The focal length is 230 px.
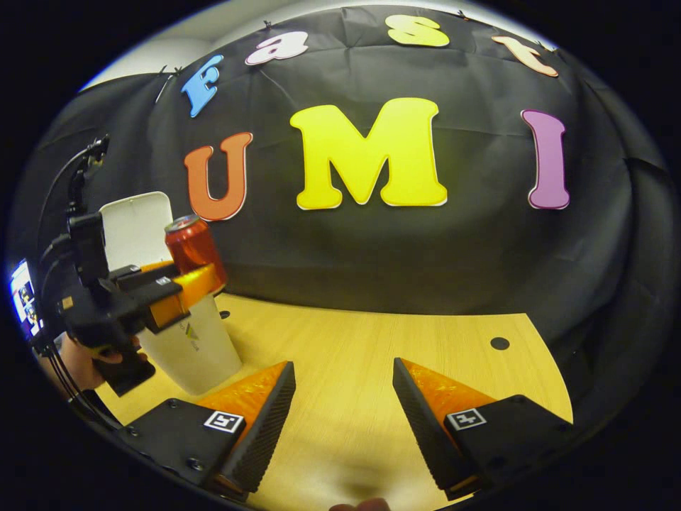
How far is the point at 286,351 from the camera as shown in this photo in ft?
1.581

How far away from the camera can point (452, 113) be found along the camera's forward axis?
0.361 meters

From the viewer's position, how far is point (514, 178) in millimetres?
365

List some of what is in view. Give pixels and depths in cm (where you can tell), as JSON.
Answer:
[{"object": "open lid", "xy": [135, 227]}, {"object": "table", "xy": [499, 343], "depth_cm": 42.6}, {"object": "can", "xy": [194, 245]}]

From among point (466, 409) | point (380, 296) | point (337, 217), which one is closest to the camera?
point (466, 409)

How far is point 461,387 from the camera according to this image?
9.1cm

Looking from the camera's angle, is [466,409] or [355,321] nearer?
[466,409]

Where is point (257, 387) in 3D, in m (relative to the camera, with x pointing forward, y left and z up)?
(0.101, 0.047, -0.084)

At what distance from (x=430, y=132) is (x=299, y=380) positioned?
650 mm

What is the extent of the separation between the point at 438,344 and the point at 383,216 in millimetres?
369

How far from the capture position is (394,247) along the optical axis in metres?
0.516

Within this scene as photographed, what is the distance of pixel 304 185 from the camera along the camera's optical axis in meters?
0.518

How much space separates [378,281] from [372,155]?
0.345 meters

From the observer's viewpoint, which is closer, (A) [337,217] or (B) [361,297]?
(A) [337,217]

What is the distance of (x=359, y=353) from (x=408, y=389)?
406 millimetres

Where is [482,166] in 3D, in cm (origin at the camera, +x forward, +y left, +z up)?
(38.4, -30.2, 22.1)

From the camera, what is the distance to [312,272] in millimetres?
605

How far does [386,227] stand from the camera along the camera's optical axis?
500mm
